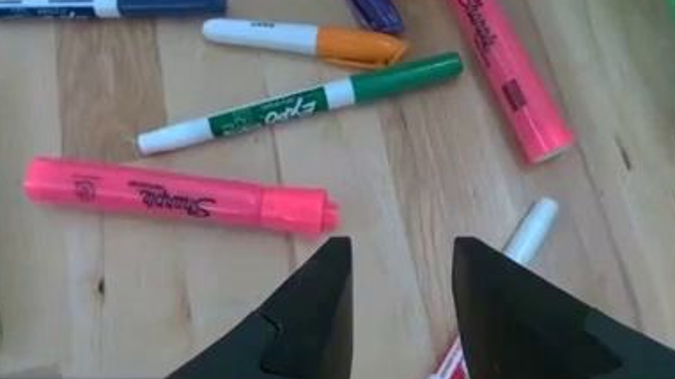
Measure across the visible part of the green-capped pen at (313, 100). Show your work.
Actual size ~ 13.6 cm
Endpoints: (138, 144), (461, 63)
Size in the image = sqrt((461 - 138)**2 + (144 - 63)**2) = 333 px
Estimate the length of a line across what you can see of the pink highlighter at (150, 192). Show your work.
Actual size ~ 12.2 cm
Endpoints: (25, 178), (336, 214)
Size in the image = sqrt((336 - 25)**2 + (214 - 178)**2) = 313 px
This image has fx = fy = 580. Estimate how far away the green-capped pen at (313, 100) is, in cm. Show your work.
Depth = focal length * actual size / size in the image = 580 * 13.6 / 333 = 23.7 cm
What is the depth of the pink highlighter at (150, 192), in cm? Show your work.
Depth = focal length * actual size / size in the image = 580 * 12.2 / 313 = 22.6 cm
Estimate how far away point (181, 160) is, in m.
0.239
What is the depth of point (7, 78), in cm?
25.4
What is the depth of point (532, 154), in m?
0.225
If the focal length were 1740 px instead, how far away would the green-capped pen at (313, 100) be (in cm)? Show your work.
Depth = focal length * actual size / size in the image = 1740 * 13.6 / 333 = 71.1 cm
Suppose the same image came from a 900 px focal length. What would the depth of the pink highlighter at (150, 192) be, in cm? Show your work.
Depth = focal length * actual size / size in the image = 900 * 12.2 / 313 = 35.1 cm
